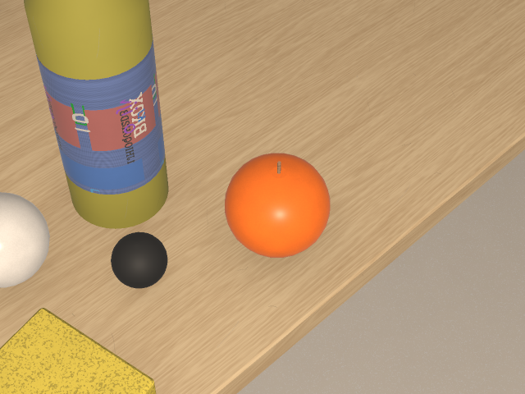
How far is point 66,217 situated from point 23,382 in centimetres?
15.5

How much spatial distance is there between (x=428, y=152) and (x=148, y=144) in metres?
0.241

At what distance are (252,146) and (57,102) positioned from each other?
194 mm

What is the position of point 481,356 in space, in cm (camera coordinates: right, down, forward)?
(39.9, 29.2, 152.9)

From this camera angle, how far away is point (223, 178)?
67.0cm

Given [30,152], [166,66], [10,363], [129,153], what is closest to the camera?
[10,363]

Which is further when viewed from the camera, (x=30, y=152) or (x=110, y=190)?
(x=30, y=152)

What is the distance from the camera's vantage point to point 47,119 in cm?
71.1

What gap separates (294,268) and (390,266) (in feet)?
3.512

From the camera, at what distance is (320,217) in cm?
58.5

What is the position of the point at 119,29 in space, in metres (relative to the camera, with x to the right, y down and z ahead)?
(-0.086, -0.101, 0.501)

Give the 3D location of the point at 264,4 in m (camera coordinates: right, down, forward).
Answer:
(0.002, -0.188, 0.818)

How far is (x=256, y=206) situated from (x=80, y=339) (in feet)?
0.478

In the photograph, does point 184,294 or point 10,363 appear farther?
point 184,294

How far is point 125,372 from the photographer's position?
530 millimetres

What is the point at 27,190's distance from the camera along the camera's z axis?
0.659m

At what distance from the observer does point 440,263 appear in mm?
1663

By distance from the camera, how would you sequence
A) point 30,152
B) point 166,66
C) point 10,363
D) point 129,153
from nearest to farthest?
point 10,363 < point 129,153 < point 30,152 < point 166,66

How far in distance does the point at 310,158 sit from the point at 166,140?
121mm

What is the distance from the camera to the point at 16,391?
1.706 ft

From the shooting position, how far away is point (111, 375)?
0.528 meters

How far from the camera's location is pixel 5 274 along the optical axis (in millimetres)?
563
